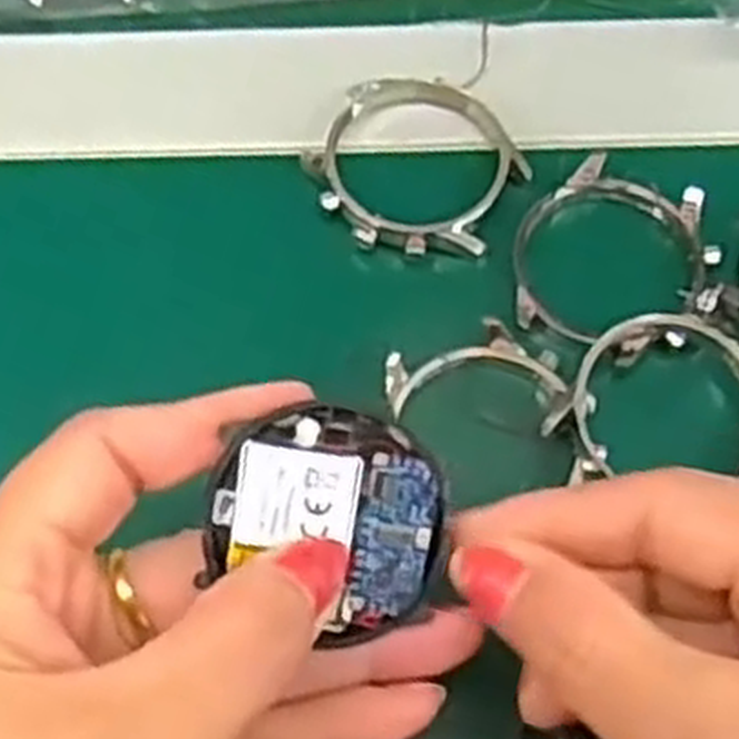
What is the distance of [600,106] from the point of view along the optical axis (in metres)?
0.33

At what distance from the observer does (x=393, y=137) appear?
0.33 metres

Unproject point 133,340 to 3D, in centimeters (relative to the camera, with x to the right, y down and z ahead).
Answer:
(-5.9, -0.7, 31.3)

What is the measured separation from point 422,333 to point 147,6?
0.433ft

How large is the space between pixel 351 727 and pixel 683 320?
131 millimetres

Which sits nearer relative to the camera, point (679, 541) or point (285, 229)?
point (679, 541)

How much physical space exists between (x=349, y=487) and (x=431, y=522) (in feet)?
0.05

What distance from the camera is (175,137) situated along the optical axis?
1.088ft

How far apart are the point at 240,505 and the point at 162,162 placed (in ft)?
0.46

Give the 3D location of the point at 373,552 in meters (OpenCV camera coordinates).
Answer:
(0.001, 0.032, 0.221)

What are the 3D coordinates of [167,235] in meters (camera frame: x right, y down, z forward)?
(-0.052, -0.035, 0.324)

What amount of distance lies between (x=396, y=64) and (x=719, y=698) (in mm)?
202

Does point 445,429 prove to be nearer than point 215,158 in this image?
Yes

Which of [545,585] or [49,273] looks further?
[49,273]

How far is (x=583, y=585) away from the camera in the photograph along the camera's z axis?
208 millimetres

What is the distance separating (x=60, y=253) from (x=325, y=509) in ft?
0.44

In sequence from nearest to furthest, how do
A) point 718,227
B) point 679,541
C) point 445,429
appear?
point 679,541 < point 445,429 < point 718,227

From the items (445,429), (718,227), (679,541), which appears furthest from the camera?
(718,227)

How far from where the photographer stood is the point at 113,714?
0.607ft

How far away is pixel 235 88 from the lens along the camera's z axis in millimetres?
337

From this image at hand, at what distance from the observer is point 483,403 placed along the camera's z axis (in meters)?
0.29

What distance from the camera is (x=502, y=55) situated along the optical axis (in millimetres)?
339

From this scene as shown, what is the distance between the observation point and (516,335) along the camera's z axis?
0.30m
